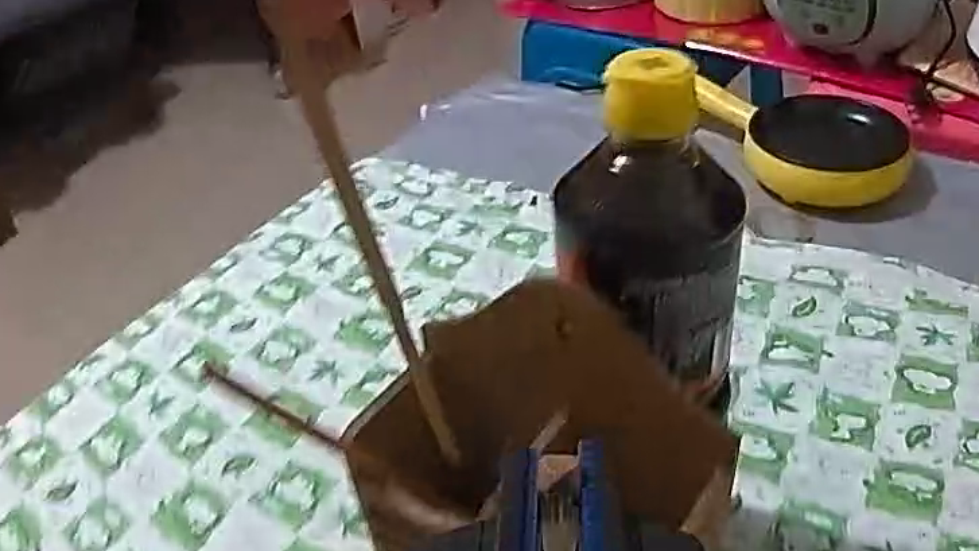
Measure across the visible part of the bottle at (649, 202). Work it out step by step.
True span ≈ 10.4 cm
Edge pixels: (637, 335), (663, 49)
Span in the image = √((663 − 637)² + (335 − 49)²) = 287 px
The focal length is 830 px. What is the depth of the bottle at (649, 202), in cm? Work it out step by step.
Distance from the camera = focal length × true span / span in the image = 830 × 10.4 / 287 = 30.1 cm
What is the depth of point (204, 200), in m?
1.688
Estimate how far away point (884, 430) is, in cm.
47.7
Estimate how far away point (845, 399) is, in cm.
50.2
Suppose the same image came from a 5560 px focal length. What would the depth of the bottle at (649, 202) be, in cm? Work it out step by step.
Distance from the camera = focal length × true span / span in the image = 5560 × 10.4 / 287 = 201.5 cm
